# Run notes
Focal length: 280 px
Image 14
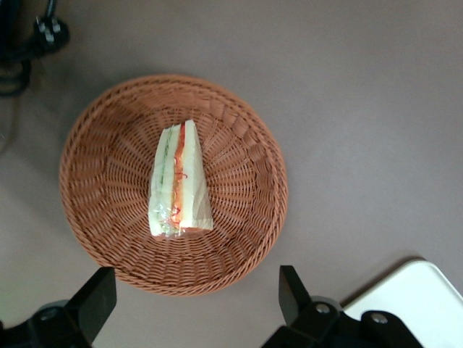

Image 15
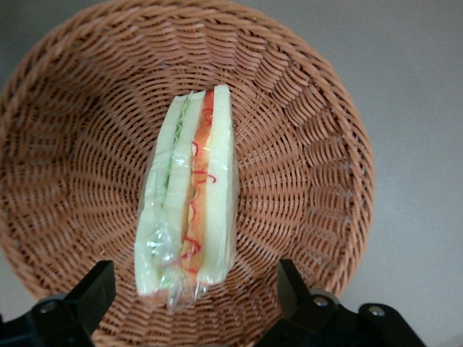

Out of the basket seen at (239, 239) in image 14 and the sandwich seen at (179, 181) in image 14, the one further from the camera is the basket.
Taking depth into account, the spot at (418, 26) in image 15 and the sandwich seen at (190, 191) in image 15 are 23.8 centimeters apart.
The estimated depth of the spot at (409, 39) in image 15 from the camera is 23.7 centimeters.
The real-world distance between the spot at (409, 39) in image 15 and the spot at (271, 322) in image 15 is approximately 26.8 centimeters.
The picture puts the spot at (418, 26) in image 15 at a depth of 23.5 centimeters.
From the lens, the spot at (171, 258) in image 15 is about 13.9 centimeters away.
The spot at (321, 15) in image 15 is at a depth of 23.4 centimeters.
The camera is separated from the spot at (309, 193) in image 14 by 41.0 centimeters.
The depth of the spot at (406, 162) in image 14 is 39.5 centimeters.
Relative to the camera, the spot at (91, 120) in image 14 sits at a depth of 33.5 centimeters.
